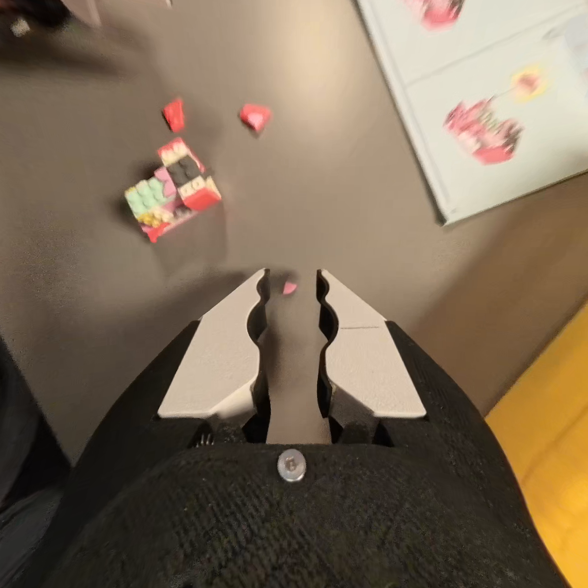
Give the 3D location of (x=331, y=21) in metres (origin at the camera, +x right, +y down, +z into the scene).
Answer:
(0.026, -0.187, 0.169)

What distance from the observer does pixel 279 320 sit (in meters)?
0.176

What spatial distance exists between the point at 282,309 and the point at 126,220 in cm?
13.6

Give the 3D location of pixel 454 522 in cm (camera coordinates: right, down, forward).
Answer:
(2.8, 3.9, 4.3)

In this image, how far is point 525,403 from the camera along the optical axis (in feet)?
0.460

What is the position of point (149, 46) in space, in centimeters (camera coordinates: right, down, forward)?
(-10.7, -18.4, 18.3)

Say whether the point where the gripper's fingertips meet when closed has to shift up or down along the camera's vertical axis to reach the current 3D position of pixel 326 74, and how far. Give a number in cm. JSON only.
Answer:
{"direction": "up", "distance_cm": 13.8}

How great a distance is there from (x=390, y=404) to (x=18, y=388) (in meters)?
0.383

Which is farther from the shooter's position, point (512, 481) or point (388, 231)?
point (388, 231)

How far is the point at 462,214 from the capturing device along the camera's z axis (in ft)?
0.526

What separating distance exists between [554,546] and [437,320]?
4.18 inches

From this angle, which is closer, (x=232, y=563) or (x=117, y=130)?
(x=232, y=563)

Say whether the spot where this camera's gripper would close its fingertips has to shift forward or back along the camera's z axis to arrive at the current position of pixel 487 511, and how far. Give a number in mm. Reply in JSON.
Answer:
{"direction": "back", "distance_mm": 107}

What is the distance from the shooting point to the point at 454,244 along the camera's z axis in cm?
16.4

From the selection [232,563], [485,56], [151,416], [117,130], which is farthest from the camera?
[117,130]

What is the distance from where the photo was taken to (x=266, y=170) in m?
0.176

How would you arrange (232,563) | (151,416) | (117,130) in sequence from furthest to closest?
(117,130) → (151,416) → (232,563)

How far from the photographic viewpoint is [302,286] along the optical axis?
17.4cm

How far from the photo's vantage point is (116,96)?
0.611 ft

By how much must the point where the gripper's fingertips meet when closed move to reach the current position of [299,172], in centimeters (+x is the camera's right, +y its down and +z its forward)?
(0.4, -7.2, 2.0)

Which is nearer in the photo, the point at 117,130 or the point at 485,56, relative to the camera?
the point at 485,56

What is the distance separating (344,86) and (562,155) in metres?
0.146

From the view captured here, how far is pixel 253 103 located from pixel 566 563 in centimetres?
27.1

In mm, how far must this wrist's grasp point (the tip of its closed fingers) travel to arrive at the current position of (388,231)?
72

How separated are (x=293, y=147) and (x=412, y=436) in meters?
0.181

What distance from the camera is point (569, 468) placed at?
100 millimetres

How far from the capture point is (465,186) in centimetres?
16.1
